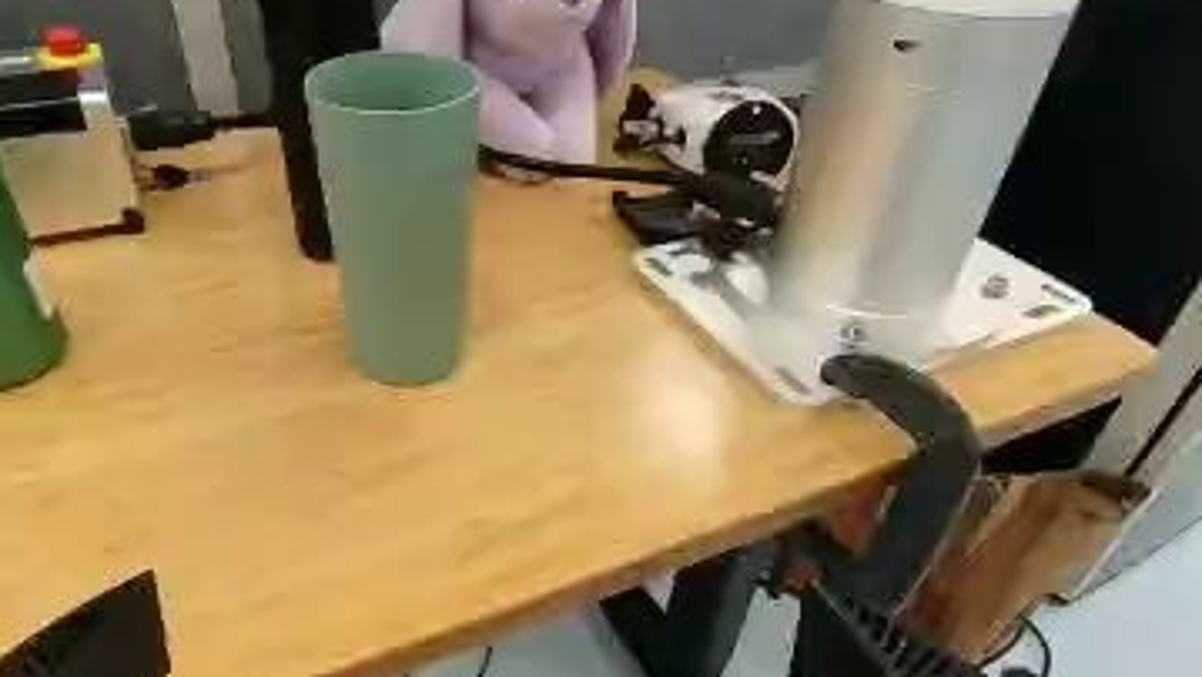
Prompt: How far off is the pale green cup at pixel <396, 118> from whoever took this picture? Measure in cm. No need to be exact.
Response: 36 cm

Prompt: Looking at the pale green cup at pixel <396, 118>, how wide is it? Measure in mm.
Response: 71 mm

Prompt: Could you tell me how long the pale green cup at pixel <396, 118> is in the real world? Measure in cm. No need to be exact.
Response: 18 cm

